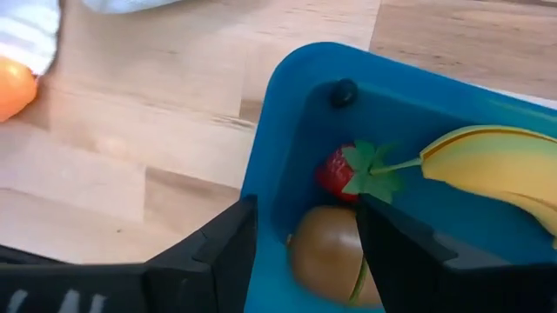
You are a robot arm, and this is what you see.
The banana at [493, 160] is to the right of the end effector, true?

Yep.

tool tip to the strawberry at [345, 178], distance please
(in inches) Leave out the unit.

1.3

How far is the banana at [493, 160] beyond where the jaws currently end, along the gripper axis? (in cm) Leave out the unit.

1.7

